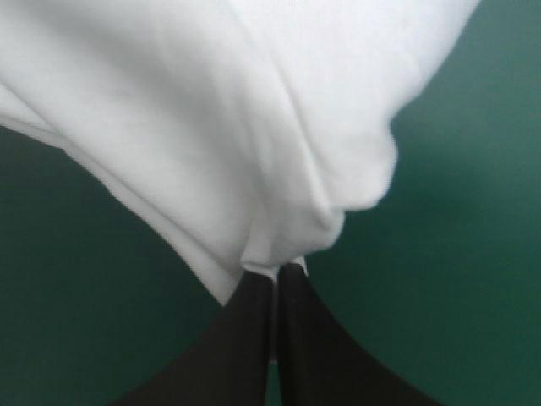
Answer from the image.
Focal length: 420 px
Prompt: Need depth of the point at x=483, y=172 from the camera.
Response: 4.8 inches

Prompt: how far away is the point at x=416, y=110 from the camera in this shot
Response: 4.6 inches

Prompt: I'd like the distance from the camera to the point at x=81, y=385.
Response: 6.7 inches

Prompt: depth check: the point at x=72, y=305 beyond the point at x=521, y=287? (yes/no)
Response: Yes

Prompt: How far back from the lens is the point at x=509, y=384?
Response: 5.8 inches

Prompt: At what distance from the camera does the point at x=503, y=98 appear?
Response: 4.5 inches

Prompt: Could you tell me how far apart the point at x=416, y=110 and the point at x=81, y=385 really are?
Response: 6.5 inches

